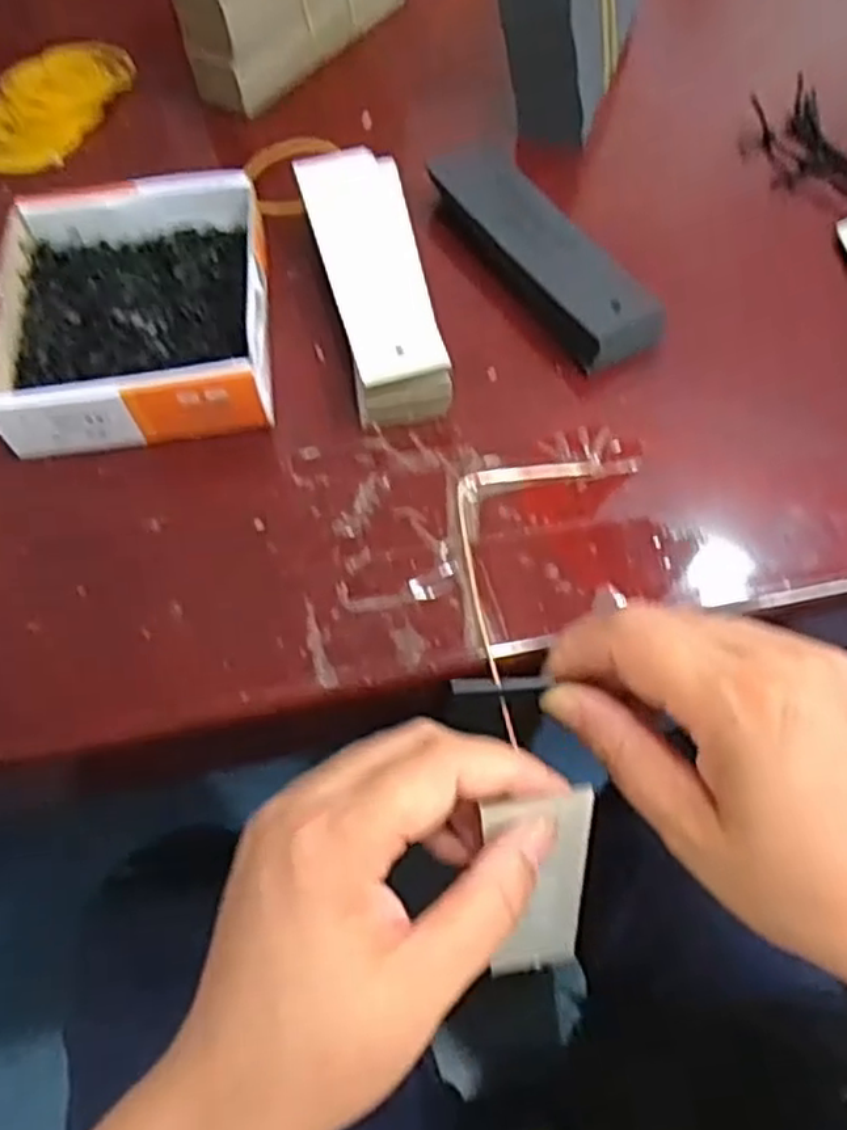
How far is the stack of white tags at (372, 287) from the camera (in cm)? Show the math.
Endpoints: (340, 151), (414, 424)
True size ~ 11.3 cm
Apparent size = sqrt((414 - 340)**2 + (424 - 151)**2) = 283 px
Focal length ~ 890 px
Depth = focal length * true size / apparent size = 890 * 11.3 / 283 = 35.5 cm
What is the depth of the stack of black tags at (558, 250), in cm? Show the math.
Endpoints: (440, 156), (640, 356)
True size ~ 11.6 cm
Apparent size = sqrt((640 - 440)**2 + (356 - 156)**2) = 283 px
Depth = focal length * true size / apparent size = 890 * 11.6 / 283 = 36.5 cm
